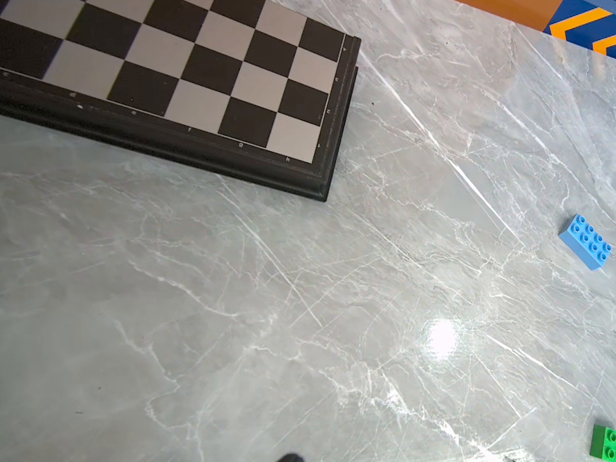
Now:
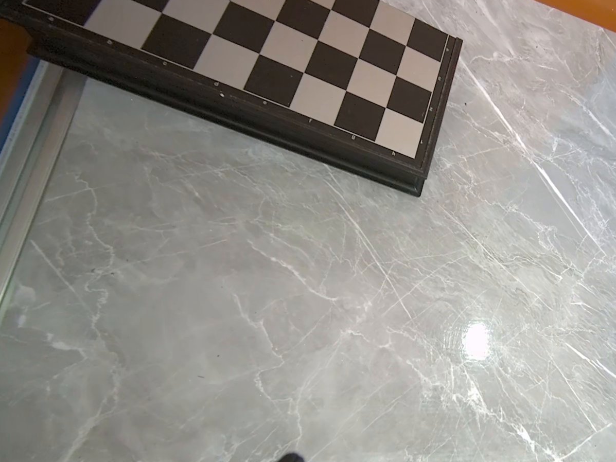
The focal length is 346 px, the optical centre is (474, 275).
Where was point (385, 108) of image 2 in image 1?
[277, 113]
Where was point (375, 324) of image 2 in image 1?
[282, 336]
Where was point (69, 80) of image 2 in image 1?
out of view
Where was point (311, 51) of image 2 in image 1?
[187, 55]
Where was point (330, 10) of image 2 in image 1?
[207, 10]
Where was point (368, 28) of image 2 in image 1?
[254, 29]
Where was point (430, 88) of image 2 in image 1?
[327, 90]
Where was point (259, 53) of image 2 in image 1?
[124, 59]
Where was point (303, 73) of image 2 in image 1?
[179, 79]
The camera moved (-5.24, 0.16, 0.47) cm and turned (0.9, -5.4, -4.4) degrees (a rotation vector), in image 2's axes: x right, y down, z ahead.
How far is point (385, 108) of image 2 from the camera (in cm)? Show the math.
Same point in image 1: (277, 113)
Lens distortion: small, but non-square pixels can throw off triangulation
Depth ≈ 31.3 cm
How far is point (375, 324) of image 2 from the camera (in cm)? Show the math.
Same point in image 1: (282, 336)
Lens distortion: small
With the camera's turn undone = (282, 336) rotated by (-0.9, 5.4, 4.4) degrees = (318, 326)
Shift in x = 318 - 375 = -57 px
Pixels from centre = 318 - 474 = -156 px
Depth = (focal length × move right - pixels from centre × move ahead) / shift = (346 × (-5.24) - (-156) × 0.47) / (-57) = (-1813.04 - (-73.32)) / (-57) = -1739.72 / (-57) = 30.5 cm
